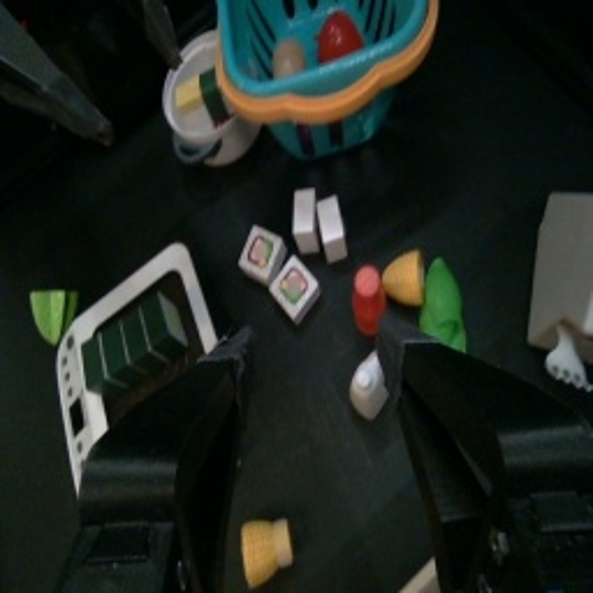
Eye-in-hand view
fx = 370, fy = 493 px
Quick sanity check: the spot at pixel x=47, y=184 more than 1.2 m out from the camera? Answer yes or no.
no
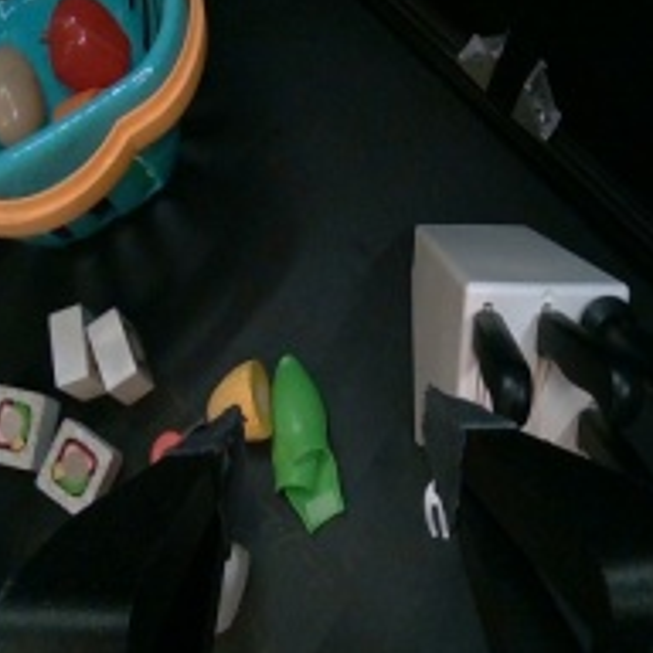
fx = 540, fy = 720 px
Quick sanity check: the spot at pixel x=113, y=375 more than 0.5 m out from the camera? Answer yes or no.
no
